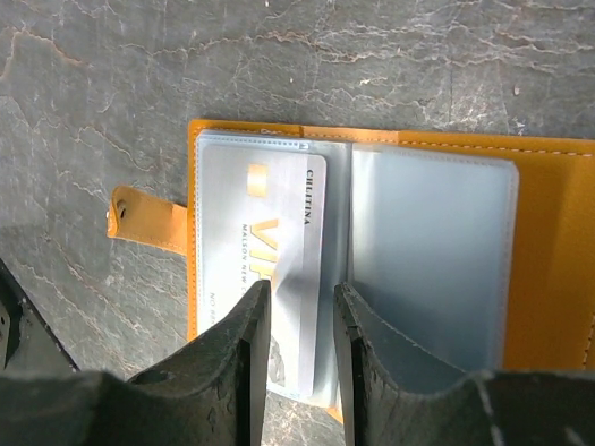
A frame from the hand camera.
Who is nearer to the camera, point (434, 384) or point (40, 260)?
=> point (434, 384)
Depth reading at point (309, 157) in millimetres? A rough figure will do. Number only.
=> 142
distance point (274, 272) and point (28, 368)
[millimetres] A rough figure will do. Number only.
=> 286
Looking at this photo, what's the depth of point (274, 272) in millimetres? A rough figure will do. Number only.
=> 157
Estimate the camera's range to point (28, 368). [millimetres] A rough figure will do. Number only.
=> 339
Of point (427, 104) and point (105, 28), which is a longer way from the camera?
=> point (105, 28)
I'd like to know the distance between point (309, 157) and point (105, 28). [millimetres] A rough figure will do. Number only.
=> 147
